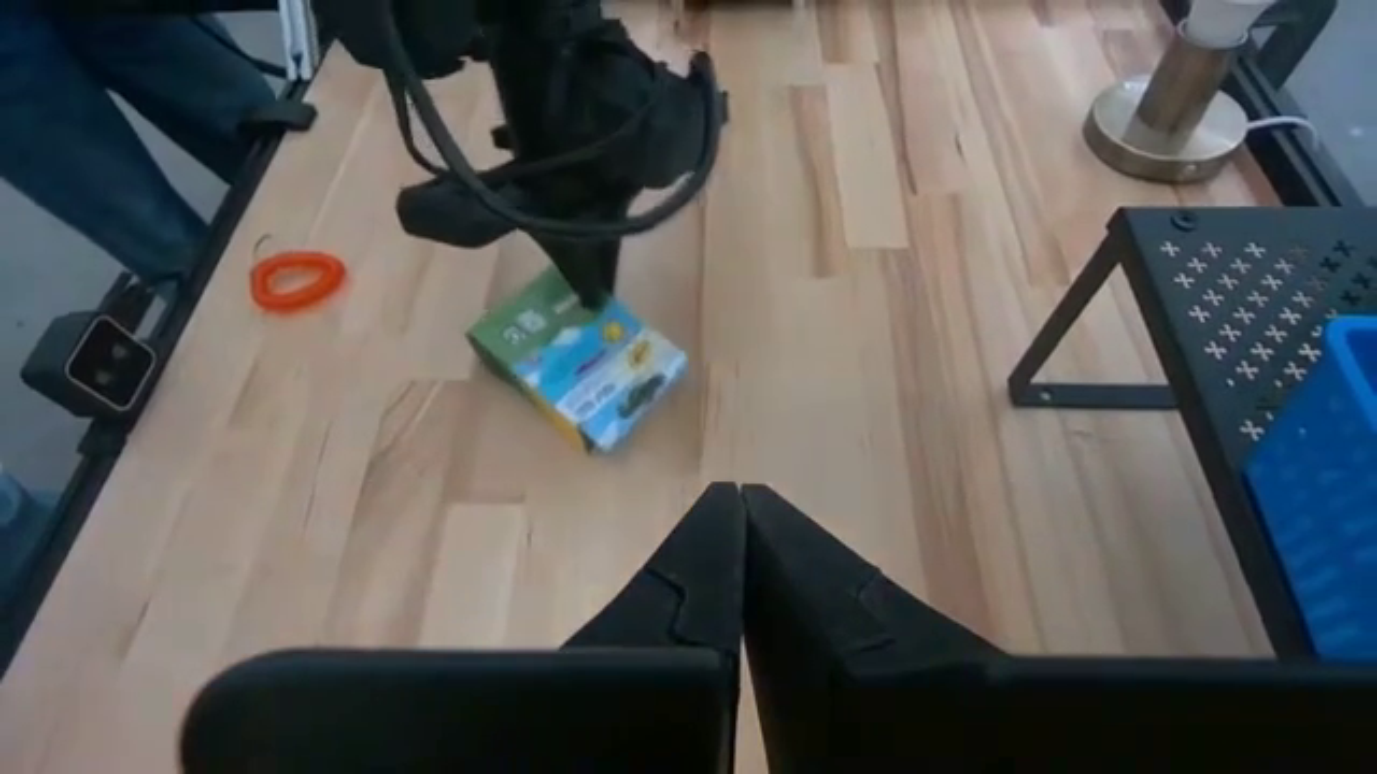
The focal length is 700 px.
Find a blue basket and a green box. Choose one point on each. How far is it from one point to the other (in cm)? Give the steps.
Blue basket: pixel (1313, 465), depth ≈ 17.8 cm
Green box: pixel (586, 362), depth ≈ 38.7 cm
Offset in the image plane ≈ 21.9 cm
Depth offset = 38.7 − 17.8 = 20.9 cm
Distance = √(offset in the image plane² + depth offset²) = √(21.9² + 20.9²) = 30.3 cm
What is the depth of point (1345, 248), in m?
0.262
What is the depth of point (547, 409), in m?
0.384
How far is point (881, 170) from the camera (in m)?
0.496
